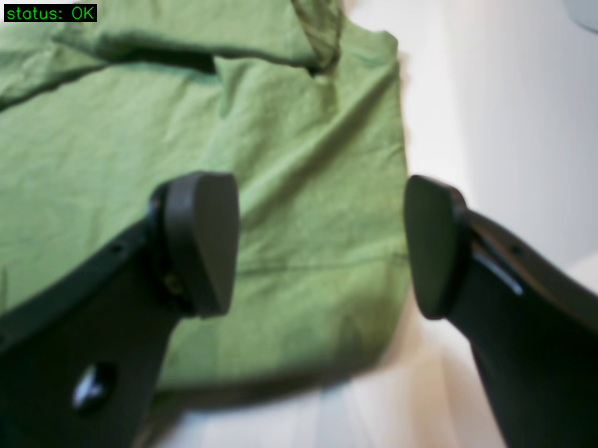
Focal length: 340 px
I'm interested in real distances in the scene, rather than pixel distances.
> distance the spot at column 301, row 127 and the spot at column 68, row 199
6.5 inches.
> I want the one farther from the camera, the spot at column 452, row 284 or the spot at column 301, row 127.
The spot at column 301, row 127.
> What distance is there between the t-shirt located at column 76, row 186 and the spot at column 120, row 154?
1.4 inches.
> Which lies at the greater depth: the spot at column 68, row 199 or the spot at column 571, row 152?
The spot at column 68, row 199.
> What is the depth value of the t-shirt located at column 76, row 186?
9.6 inches.
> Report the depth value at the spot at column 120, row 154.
9.9 inches.
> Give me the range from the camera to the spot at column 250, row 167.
8.6 inches.
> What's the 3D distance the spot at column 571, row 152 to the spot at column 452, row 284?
7.3 inches.
